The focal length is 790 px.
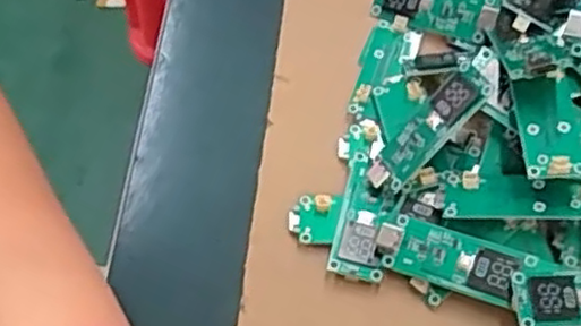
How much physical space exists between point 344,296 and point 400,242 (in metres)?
0.03

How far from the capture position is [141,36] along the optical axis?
118.9 centimetres

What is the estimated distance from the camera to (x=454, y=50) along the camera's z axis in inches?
12.06

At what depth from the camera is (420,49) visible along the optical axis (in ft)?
1.02

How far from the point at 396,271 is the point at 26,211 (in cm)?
11.9

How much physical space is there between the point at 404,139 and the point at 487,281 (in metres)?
0.06

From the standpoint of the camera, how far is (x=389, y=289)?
261 millimetres

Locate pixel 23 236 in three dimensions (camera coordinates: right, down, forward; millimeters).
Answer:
(-78, 21, 233)

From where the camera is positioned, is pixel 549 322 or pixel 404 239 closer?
pixel 549 322

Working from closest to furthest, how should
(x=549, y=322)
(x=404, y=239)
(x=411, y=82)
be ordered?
1. (x=549, y=322)
2. (x=404, y=239)
3. (x=411, y=82)

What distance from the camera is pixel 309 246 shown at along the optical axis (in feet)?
0.89

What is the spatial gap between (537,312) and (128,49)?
106.5cm

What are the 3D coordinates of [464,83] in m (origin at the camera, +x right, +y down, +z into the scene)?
(0.058, -0.027, 0.262)

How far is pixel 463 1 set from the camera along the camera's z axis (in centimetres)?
30.4

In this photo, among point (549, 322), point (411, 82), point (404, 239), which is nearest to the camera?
point (549, 322)

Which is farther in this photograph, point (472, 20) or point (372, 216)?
point (472, 20)

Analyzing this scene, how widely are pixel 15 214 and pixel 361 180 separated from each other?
0.11 metres

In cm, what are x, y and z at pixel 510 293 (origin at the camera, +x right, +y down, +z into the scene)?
(6.9, 4.1, 24.4)

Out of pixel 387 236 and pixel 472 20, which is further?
pixel 472 20

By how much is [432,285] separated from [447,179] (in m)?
0.04

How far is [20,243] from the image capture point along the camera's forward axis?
0.23m

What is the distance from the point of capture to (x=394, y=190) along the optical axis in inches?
10.64

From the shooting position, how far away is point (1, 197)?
0.819 ft
